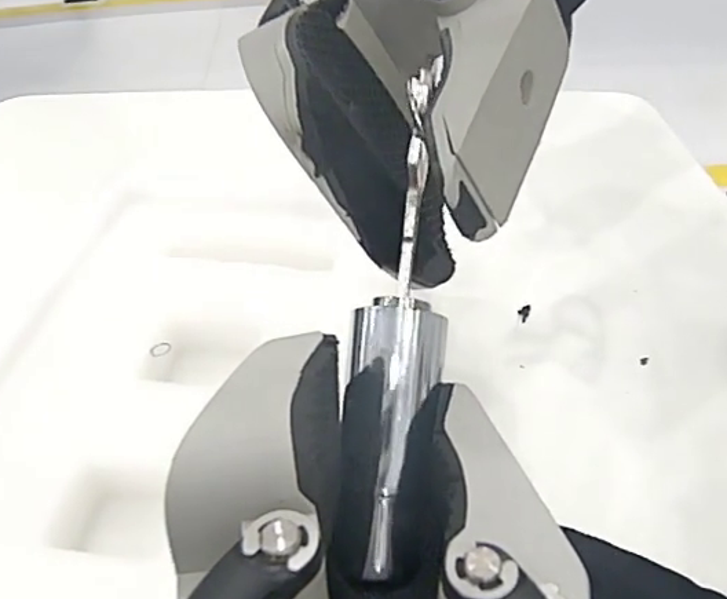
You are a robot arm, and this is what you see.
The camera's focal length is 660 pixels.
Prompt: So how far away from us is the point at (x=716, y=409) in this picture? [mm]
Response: 338 mm

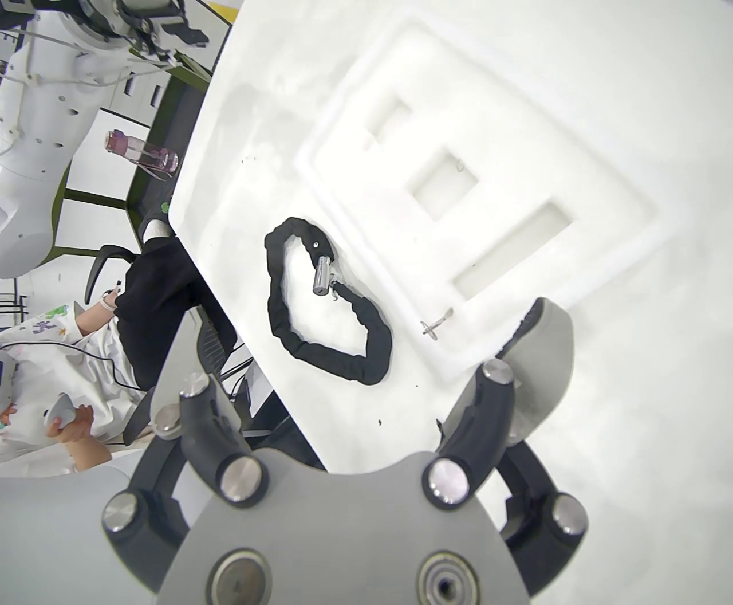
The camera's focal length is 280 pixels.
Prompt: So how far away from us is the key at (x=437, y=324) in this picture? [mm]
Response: 243 mm

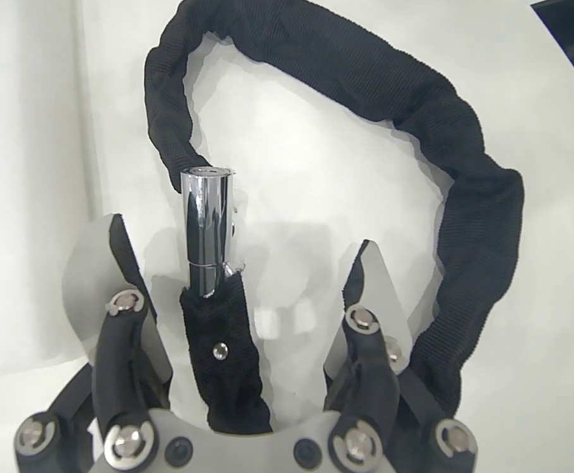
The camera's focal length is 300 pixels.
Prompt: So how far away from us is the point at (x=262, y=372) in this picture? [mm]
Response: 134 mm

